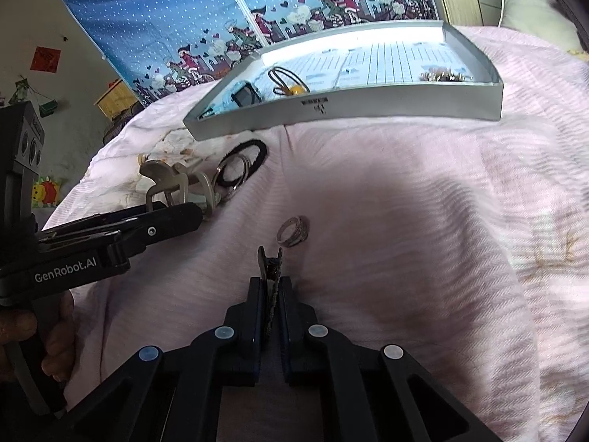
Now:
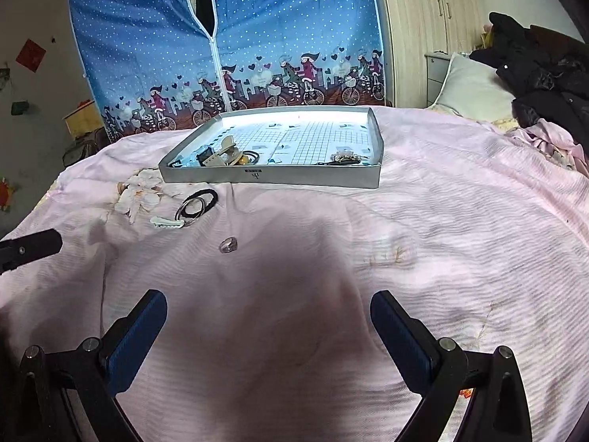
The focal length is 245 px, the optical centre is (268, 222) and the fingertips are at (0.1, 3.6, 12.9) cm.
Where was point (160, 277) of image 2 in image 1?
[179, 310]
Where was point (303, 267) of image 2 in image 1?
[436, 273]
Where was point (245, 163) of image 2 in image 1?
[300, 93]
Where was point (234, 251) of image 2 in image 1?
[305, 243]
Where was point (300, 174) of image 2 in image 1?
[388, 99]
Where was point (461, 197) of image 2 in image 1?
out of view
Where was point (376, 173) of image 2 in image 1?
[498, 97]
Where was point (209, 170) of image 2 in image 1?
[251, 112]
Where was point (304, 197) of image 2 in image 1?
[407, 136]
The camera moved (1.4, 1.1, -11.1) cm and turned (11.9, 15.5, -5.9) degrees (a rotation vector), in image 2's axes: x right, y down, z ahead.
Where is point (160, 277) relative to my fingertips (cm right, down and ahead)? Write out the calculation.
Match in image 1: (179, 310)
Lens distortion: noticeable, but triangulation still works here
Without the rotation = (179, 310) rotated by (-11.9, -15.5, 5.9) degrees = (62, 378)
Disparity in y = 378 - 277 = 101 px
Pixels from centre = 378 - 222 = 156 px
Depth = (focal length * move down - pixels from centre * move ahead) / disparity = (245 * 1.1 - 156 * (-11.1)) / 101 = (269.5 - (-1731.6)) / 101 = 2001.1 / 101 = 19.8 cm
Right of the camera: about -9.6 cm
Down from the camera: about 4.8 cm
From the fingertips = (right, down, depth) - fingertips = (-9.6, 4.8, 19.8) - (0.1, 3.6, 12.9) = (-9.7, 1.2, 6.9) cm
If I closed now, would that point be between the fingertips? no
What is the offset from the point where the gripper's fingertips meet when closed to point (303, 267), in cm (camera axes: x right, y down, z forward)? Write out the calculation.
Match in image 1: (436, 273)
Lens distortion: too large to triangulate
Estimated depth: about 20.3 cm
Right of the camera = (x - centre x) * depth / focal length = (303 - 268) * 20.3 / 245 = 2.9 cm
Down from the camera = (y - centre y) * depth / focal length = (267 - 222) * 20.3 / 245 = 3.7 cm
From the fingertips = (right, down, depth) - fingertips = (2.9, 3.7, 20.3) - (0.1, 3.6, 12.9) = (2.8, 0.1, 7.4) cm
If I closed now, would that point be between the fingertips? no
